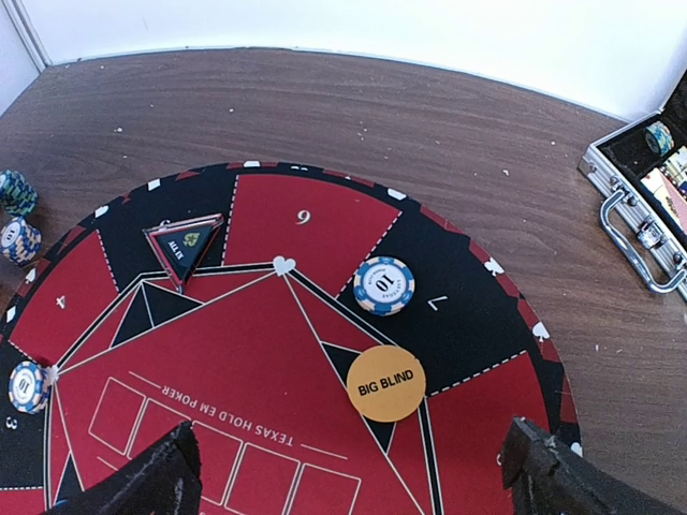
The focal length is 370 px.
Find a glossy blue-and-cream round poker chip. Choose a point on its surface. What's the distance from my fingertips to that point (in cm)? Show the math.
Where the fingertips would meet: at (354, 449), depth ≈ 9.2 cm
Glossy blue-and-cream round poker chip: at (382, 281), depth ≈ 23.9 cm
Forward = object depth − fingertip depth = 23.9 − 9.2 = 14.7 cm
Right of the fingertips ≈ 2.1 cm
Down from the fingertips ≈ -3.7 cm
Total distance = √(forward² + right² + down²) = √(14.7² + 2.1² + (-3.7)²) = 15.3 cm
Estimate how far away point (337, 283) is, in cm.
24.9
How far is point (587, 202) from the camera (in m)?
0.293
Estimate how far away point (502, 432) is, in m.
0.197
